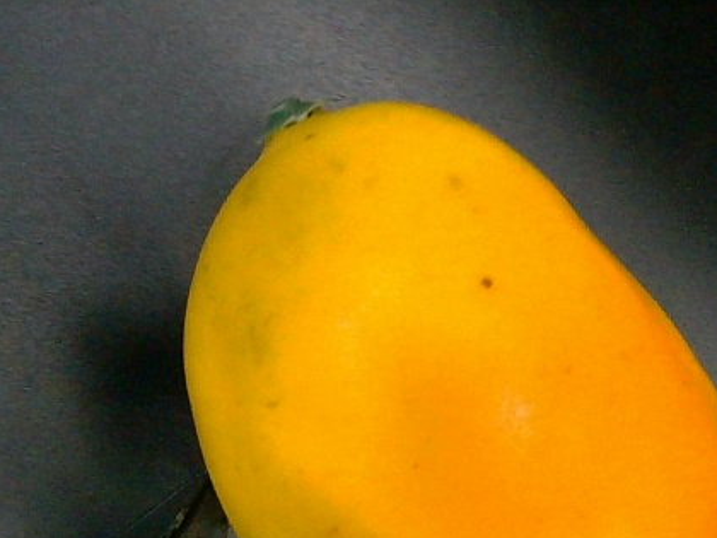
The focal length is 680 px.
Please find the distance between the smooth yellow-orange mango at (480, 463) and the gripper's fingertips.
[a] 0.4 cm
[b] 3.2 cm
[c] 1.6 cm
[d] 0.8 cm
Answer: b
